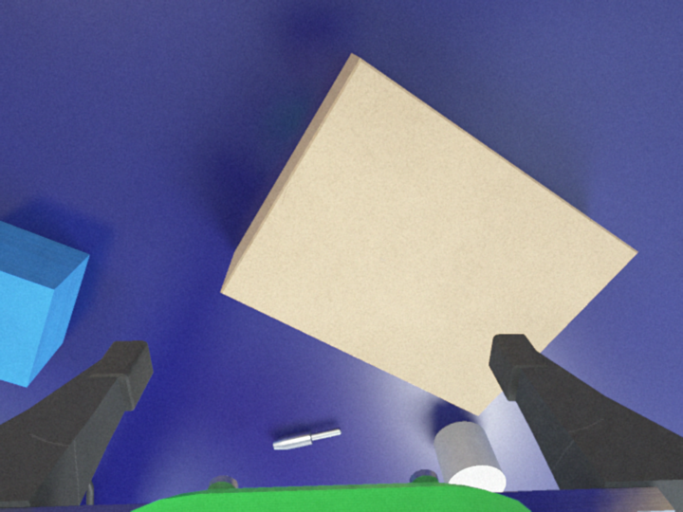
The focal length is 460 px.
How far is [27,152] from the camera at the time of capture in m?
0.196

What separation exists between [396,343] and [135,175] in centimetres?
13.7

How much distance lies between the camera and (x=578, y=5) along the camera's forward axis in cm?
18.3

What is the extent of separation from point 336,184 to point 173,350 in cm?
13.9

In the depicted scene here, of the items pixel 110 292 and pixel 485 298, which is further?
pixel 110 292

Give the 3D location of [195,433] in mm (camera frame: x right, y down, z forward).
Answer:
(-86, 105, 271)

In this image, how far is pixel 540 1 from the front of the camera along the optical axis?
18.1 centimetres

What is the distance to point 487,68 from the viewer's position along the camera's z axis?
19.1 cm

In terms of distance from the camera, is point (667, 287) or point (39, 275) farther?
point (667, 287)

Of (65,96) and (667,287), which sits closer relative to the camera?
(65,96)

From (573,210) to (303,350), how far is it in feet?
0.486

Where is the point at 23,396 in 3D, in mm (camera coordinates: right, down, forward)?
(-175, 77, 253)

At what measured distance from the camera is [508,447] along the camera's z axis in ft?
0.955

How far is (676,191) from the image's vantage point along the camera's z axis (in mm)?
220

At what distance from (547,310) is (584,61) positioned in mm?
106

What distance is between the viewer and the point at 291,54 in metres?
0.185

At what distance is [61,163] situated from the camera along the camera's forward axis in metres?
0.199

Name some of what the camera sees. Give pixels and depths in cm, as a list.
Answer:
- plug (303,438): 26.9 cm
- cylinder (468,457): 25.6 cm
- box (415,243): 18.1 cm
- block (34,300): 19.0 cm
